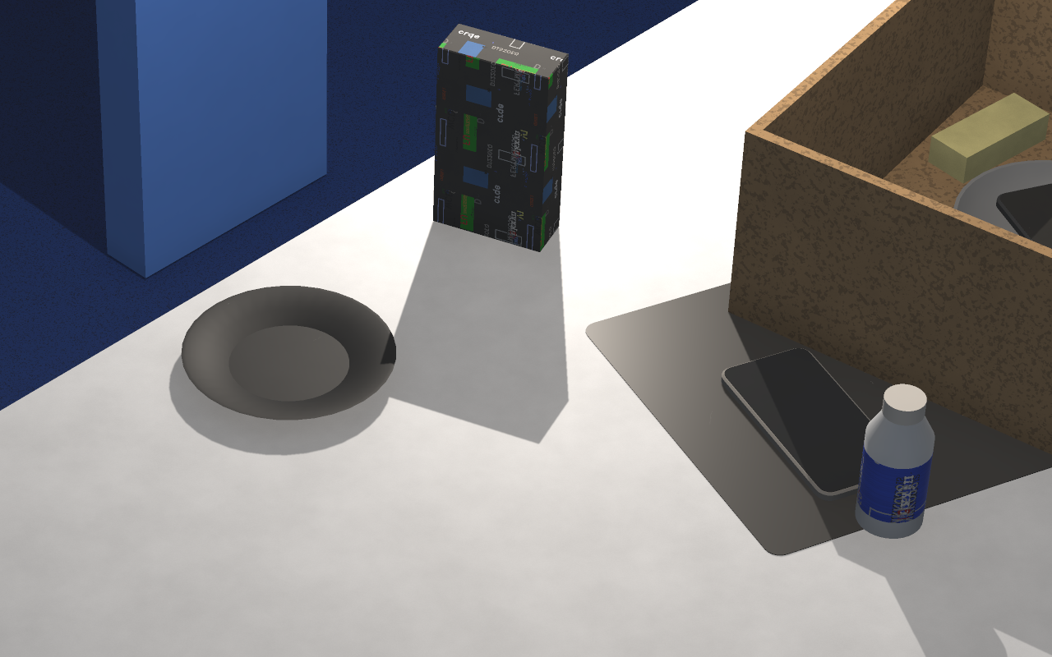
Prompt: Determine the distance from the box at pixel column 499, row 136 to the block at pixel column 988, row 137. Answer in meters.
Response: approx. 0.42 meters

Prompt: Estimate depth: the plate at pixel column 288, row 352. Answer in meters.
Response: approx. 2.60 meters

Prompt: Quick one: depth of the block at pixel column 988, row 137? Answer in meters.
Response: approx. 2.82 meters

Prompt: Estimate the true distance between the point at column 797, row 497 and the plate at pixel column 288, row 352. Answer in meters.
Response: approx. 0.40 meters

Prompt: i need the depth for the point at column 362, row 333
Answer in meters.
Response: approx. 2.62 meters

